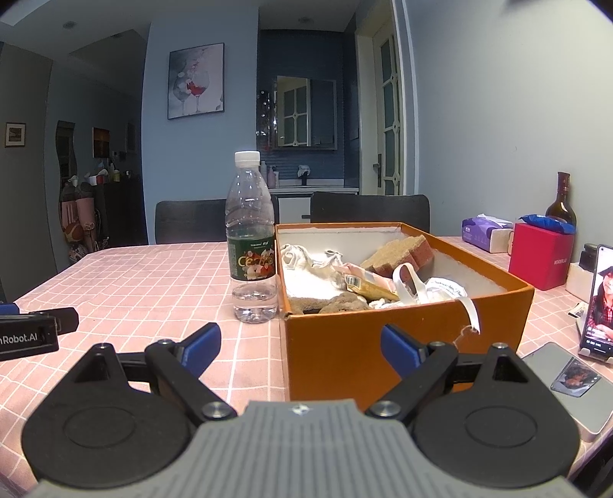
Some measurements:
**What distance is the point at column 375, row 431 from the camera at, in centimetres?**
4.9 cm

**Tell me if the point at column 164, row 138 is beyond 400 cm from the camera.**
no

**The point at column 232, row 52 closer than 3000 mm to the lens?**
yes

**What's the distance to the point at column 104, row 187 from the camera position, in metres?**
2.551 m

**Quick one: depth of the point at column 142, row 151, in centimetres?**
187.7 cm

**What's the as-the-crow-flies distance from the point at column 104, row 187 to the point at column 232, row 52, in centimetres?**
202.1 cm

